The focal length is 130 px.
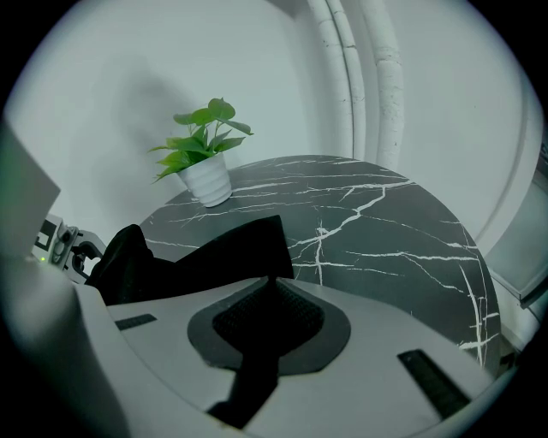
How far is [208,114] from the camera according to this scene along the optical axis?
18.9 centimetres

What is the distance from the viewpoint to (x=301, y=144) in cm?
59.5

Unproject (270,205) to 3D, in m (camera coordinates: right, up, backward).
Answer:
(-0.006, 0.020, -0.219)

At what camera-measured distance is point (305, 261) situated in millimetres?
125

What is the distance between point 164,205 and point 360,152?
2.615ft

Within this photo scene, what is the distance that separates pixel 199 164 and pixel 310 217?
209 mm

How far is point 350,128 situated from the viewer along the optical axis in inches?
15.74

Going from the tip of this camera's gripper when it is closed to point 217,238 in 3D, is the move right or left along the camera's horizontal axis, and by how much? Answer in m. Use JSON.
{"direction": "left", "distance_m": 0.075}

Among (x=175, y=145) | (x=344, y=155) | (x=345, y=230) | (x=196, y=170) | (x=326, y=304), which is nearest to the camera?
(x=326, y=304)

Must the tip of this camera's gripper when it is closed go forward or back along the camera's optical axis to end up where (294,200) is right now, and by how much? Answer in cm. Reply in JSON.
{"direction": "forward", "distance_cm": 10.7}

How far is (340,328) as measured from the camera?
1.74 inches

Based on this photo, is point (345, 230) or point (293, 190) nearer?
point (345, 230)

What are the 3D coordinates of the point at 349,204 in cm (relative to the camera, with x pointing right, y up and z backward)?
(11.1, 1.9, -17.3)

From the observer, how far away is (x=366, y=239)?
0.123m

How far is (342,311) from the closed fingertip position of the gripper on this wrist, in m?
0.067

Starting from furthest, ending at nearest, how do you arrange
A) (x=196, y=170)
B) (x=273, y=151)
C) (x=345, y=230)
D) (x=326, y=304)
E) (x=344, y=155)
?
(x=273, y=151), (x=344, y=155), (x=196, y=170), (x=345, y=230), (x=326, y=304)

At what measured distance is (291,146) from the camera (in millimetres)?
621

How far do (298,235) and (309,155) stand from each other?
353 millimetres

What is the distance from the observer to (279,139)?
1.990ft

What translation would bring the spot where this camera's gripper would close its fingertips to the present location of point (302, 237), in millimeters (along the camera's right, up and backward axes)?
(41, 29, -43)

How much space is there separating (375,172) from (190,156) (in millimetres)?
373

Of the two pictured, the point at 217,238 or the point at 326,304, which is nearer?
the point at 326,304

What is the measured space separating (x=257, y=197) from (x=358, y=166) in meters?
0.247

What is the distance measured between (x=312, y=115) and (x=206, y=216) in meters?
0.588

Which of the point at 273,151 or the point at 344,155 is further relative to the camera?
the point at 273,151

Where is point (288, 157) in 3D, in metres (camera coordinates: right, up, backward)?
(0.052, 0.213, -0.436)

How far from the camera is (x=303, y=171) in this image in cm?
30.4
